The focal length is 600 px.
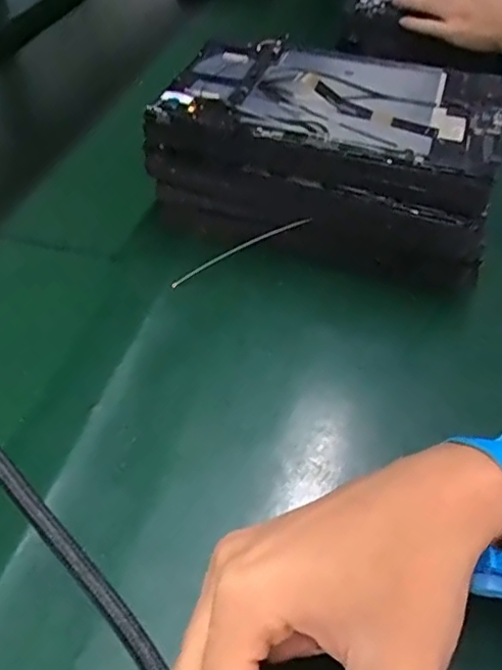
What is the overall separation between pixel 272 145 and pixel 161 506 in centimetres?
24.3

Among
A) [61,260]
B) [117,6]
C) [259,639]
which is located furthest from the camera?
[117,6]

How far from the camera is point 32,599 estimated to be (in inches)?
11.52

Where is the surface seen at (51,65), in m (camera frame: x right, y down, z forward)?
(-0.398, -0.537, 1.199)

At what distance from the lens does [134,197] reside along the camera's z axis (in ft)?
1.53

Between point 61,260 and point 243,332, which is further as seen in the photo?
point 61,260

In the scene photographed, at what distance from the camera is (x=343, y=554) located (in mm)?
230

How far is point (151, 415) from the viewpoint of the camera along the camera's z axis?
14.71 inches

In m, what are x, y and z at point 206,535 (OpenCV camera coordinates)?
(-0.024, 0.108, 0.326)

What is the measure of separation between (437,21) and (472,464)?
56.5 centimetres

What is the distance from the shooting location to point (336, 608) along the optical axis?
0.22 m

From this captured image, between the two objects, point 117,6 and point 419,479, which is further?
point 117,6

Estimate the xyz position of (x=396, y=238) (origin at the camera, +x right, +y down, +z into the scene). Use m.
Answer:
(0.100, -0.067, 0.417)

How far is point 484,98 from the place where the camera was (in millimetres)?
433

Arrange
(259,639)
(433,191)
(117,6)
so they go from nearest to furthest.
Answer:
(259,639) < (433,191) < (117,6)

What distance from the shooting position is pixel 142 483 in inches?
13.49

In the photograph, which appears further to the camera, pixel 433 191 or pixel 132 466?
pixel 433 191

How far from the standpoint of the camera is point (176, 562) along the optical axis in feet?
1.03

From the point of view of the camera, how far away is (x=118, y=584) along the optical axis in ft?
1.00

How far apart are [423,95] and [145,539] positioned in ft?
1.16

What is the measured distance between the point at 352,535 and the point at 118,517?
0.474 ft

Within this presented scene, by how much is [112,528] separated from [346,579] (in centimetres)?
14.7

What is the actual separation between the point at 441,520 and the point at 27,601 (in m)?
0.20
